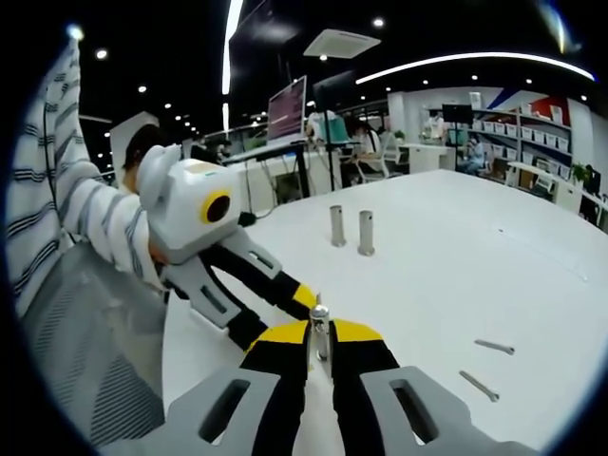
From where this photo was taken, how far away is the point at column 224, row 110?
About 4.16 m.
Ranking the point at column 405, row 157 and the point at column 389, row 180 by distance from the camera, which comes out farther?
The point at column 405, row 157.
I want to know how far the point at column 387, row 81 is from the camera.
About 4.26 m.
